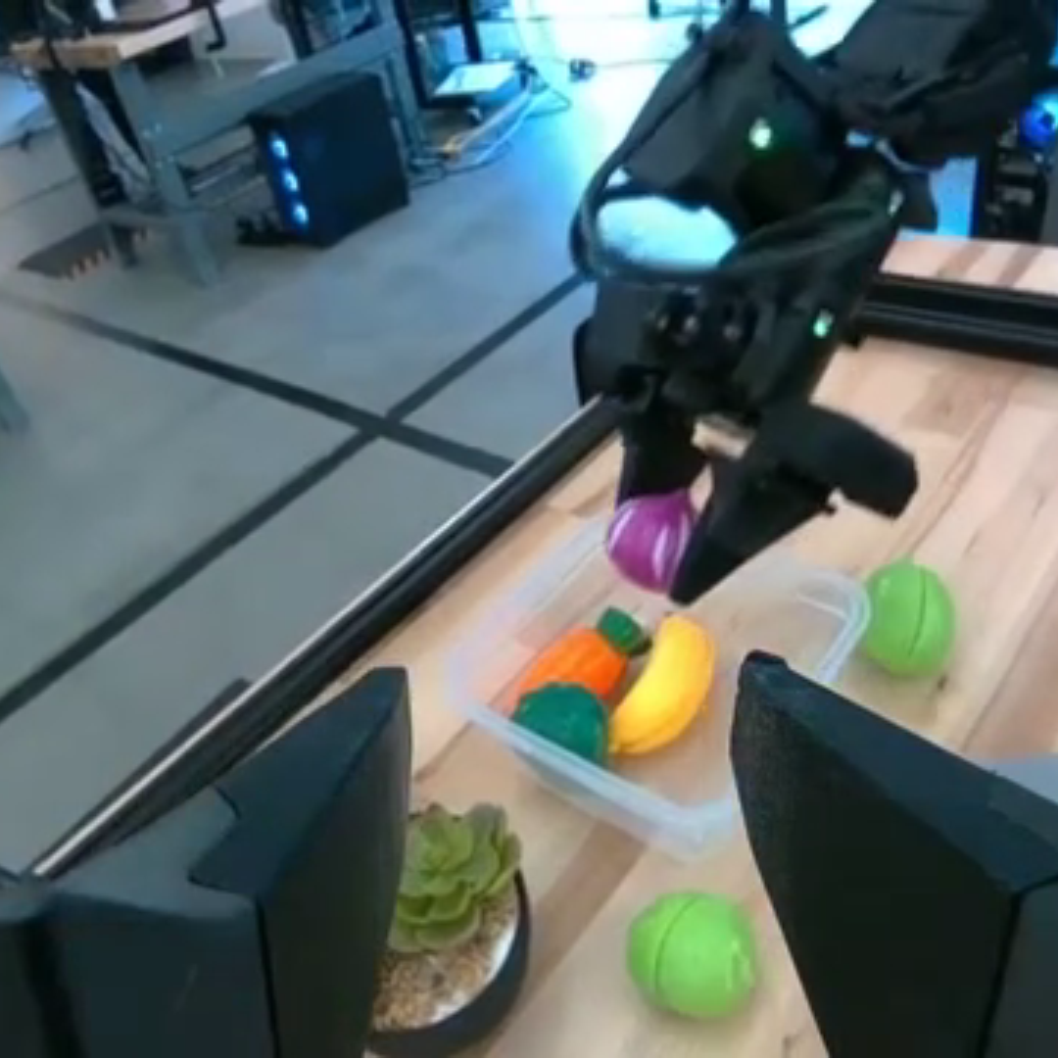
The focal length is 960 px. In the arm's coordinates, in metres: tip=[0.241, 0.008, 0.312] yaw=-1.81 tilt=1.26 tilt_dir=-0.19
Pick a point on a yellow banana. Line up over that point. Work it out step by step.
Yellow banana: at (668, 683)
Going straight down, the gripper lands: below the image
Offset right in the image ≈ 0.046 m
Offset up in the image ≈ 0.273 m
Image right, in the arm's axes = (cos(yaw), sin(yaw)) = (cos(-1.81), sin(-1.81)) = (-0.237, -0.972)
Image up, in the arm's axes = (-sin(yaw), cos(yaw)) = (0.972, -0.237)
Move = offset right * image right + offset up * image up = 0.046 * (-0.237, -0.972) + 0.273 * (0.972, -0.237) = (0.254, -0.109) m
New position = tip + move = (0.241, 0.008) + (0.254, -0.109) = (0.495, -0.101) m
Distance to move = sqrt(0.254^2 + (-0.109)^2) = 0.276 m
Lined up before moving (within 0.02 m)? 0.276 >= 0.02, so no
